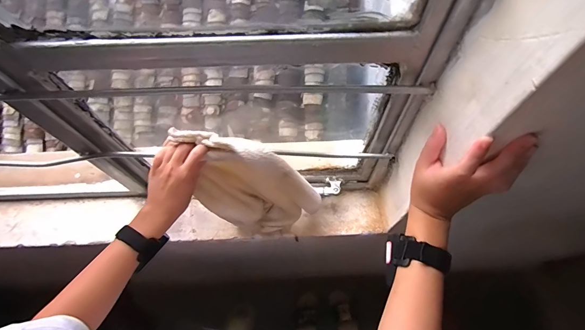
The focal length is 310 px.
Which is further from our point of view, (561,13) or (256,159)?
(256,159)

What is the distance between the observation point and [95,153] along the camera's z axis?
478mm

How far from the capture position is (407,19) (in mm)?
292

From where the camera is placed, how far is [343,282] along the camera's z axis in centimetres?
125.1

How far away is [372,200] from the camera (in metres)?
0.632

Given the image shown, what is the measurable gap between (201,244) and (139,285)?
23.6 cm

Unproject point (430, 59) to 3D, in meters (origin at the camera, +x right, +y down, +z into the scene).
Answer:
(0.142, -0.109, 0.318)

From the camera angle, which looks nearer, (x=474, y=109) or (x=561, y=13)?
(x=561, y=13)

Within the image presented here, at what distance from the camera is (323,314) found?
1222 mm

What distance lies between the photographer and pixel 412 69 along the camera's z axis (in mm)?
338

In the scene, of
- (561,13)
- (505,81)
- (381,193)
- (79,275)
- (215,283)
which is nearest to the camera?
(561,13)

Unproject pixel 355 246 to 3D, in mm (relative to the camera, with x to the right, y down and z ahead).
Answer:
(261, 335, 1268)

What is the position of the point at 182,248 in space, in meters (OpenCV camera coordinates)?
(-0.396, 0.301, 1.118)

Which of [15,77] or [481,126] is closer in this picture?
[481,126]

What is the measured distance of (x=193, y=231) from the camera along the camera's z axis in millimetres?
616

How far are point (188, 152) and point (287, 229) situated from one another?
0.244 m

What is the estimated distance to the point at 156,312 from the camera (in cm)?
108.4

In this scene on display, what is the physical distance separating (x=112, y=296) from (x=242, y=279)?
846 mm

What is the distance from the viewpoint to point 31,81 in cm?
35.7

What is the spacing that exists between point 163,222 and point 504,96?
0.440m

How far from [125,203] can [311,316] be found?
2.875 feet

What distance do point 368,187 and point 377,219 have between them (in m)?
0.066

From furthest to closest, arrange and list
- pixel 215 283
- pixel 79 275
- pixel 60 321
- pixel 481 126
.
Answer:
pixel 215 283 > pixel 79 275 > pixel 60 321 > pixel 481 126
